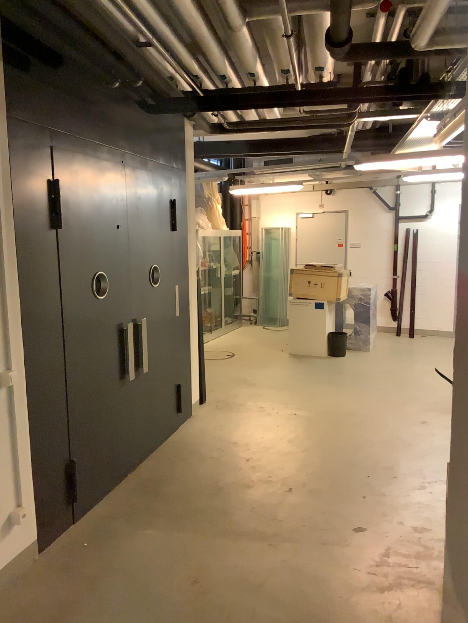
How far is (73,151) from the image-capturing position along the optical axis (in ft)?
7.73

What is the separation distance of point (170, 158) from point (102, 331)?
1.82 metres

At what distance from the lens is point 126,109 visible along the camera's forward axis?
2.30 metres

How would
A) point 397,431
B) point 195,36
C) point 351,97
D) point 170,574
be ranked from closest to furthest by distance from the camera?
point 170,574
point 195,36
point 351,97
point 397,431

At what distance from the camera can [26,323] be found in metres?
2.92

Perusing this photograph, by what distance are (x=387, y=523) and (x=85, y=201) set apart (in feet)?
9.42

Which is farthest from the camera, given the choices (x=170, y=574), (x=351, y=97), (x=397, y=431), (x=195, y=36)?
(x=397, y=431)

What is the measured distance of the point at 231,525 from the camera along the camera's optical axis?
3.35 metres

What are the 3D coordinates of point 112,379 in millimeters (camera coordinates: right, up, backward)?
(-906, -563, -3893)

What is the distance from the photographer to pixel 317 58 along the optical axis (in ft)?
11.7

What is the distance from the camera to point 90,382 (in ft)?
11.8

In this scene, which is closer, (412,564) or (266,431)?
(412,564)

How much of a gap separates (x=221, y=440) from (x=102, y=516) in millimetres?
1501

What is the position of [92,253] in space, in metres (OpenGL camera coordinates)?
(-0.97, 0.36, -3.57)

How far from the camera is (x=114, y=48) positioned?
7.99 ft

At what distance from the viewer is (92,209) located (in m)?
3.52

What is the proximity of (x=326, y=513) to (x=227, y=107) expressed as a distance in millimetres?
2814

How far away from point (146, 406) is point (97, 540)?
1381 mm

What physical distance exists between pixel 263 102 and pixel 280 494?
8.98 ft

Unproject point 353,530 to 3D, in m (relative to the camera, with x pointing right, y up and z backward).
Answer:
(0.76, -1.42, -3.27)

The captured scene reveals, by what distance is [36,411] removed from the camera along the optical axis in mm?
3064

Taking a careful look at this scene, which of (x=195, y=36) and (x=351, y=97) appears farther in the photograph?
(x=351, y=97)

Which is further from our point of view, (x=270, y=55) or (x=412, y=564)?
(x=270, y=55)
